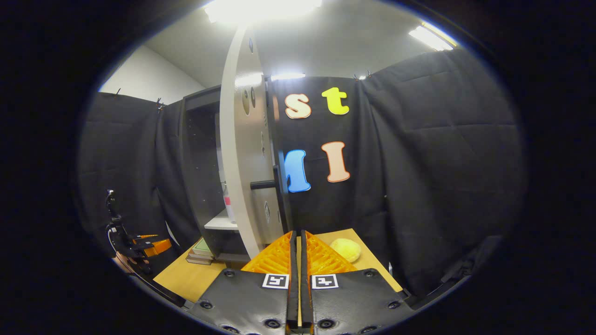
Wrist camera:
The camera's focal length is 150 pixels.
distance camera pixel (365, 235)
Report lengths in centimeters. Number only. 101.6
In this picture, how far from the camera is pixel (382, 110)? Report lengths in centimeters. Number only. 87.1
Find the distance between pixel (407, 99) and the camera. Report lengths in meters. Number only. 0.670
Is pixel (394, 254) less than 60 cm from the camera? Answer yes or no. No.
